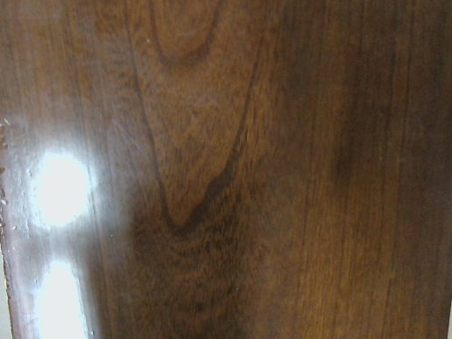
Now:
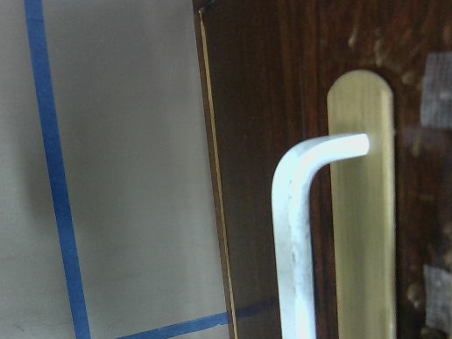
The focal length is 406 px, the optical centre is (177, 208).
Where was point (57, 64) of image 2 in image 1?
out of view
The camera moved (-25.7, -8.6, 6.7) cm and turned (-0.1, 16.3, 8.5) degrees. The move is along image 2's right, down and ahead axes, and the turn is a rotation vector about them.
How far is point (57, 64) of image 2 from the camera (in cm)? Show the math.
Same point in image 1: out of view, so can't triangulate
Depth: about 24.8 cm
